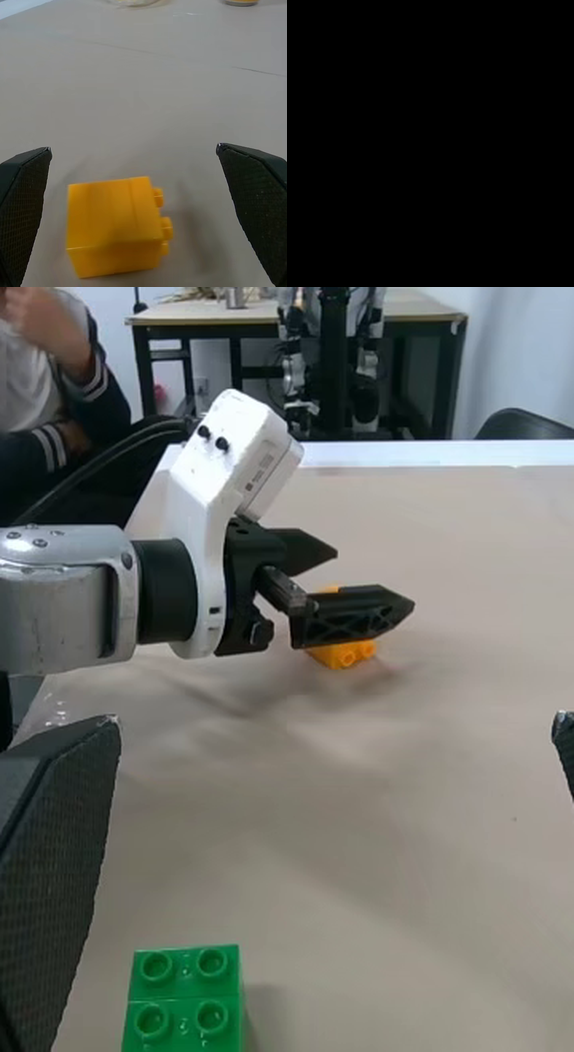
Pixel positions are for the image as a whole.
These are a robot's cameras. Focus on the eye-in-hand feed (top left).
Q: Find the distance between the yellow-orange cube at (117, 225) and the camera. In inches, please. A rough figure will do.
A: Looks like 4 inches.
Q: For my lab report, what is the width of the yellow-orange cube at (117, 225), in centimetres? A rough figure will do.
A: The yellow-orange cube at (117, 225): about 5 centimetres.
